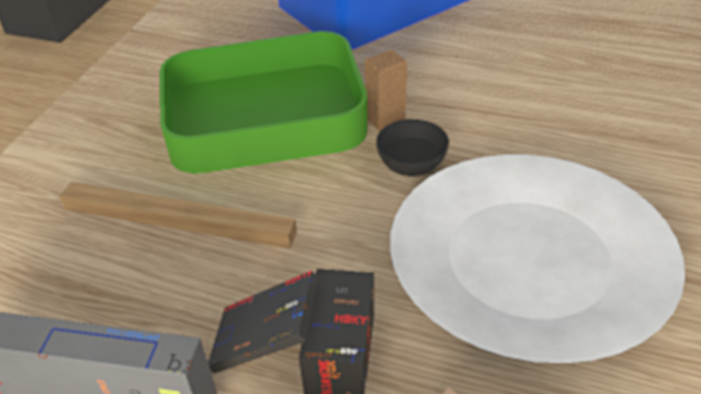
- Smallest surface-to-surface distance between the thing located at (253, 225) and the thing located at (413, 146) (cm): 9
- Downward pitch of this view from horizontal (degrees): 43
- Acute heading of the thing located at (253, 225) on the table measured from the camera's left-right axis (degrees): 14
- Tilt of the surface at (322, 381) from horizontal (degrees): 90
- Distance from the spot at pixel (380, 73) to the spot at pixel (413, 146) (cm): 6
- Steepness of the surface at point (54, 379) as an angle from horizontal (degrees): 90
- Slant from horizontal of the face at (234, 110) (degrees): 0
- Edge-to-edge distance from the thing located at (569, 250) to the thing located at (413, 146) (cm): 1
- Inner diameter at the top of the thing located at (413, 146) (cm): 5
